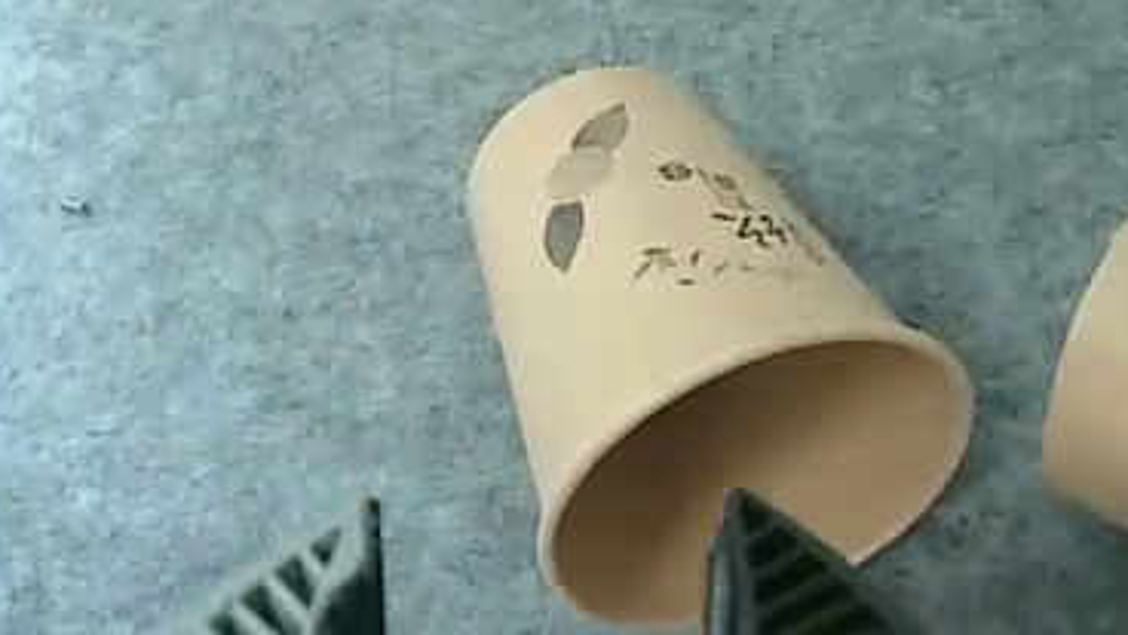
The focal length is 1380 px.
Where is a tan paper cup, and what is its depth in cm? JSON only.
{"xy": [697, 326], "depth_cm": 20.3}
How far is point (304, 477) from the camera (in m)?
0.288
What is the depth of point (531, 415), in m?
0.225
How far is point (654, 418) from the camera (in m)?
0.270
